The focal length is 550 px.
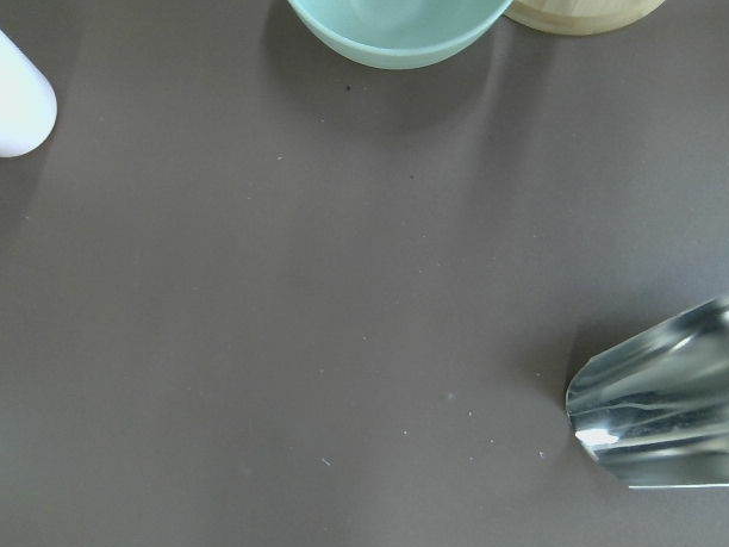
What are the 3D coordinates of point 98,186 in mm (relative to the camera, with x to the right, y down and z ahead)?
(-157, -51, 324)

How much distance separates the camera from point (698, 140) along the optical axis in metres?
0.319

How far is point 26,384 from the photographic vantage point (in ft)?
1.029

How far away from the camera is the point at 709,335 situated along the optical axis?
289 millimetres

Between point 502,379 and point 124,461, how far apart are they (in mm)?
217

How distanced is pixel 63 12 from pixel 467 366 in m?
0.323

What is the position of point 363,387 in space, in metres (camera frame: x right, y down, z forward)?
(0.000, 0.064, 0.310)

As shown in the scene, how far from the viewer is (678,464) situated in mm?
288

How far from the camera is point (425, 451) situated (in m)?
0.306

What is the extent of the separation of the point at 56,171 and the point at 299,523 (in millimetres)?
248

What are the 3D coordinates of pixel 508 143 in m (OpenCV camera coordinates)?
(0.084, -0.076, 0.321)

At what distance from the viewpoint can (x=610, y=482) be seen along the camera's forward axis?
302 mm

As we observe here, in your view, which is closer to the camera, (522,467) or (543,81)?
(522,467)

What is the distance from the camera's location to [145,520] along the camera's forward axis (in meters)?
0.305

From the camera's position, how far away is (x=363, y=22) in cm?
32.3

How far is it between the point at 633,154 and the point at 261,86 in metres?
0.221

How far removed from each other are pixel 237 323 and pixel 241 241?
4.7 cm

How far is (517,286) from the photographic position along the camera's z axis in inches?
12.33

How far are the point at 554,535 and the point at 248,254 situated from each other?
0.756 feet
